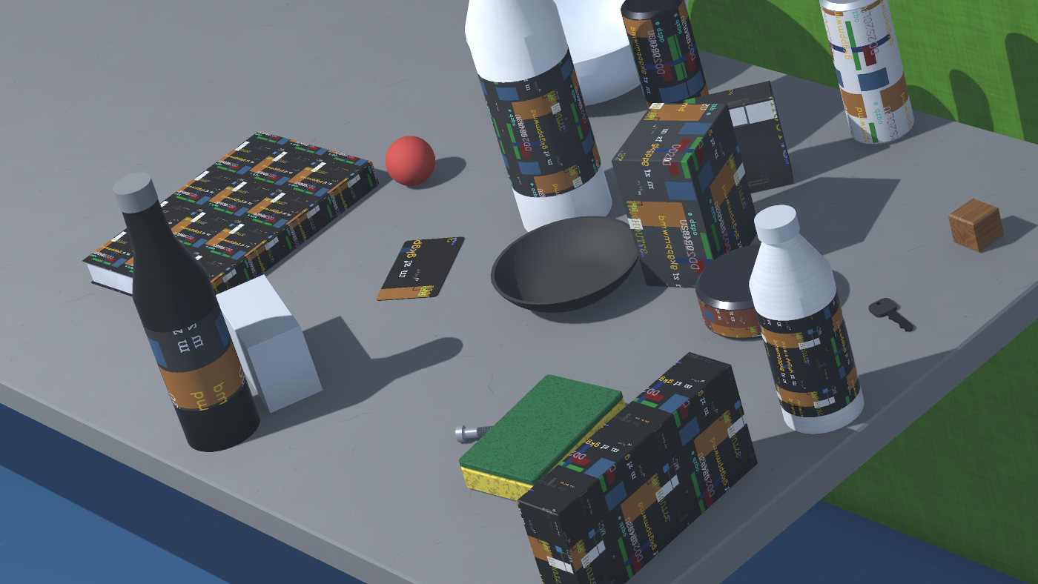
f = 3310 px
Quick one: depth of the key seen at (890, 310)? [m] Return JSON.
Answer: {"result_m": 2.49}
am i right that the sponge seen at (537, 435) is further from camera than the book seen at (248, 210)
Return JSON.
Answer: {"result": false}
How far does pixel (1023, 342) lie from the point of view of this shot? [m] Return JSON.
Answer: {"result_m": 2.95}
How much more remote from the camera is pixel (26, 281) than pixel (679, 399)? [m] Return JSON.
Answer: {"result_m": 0.56}
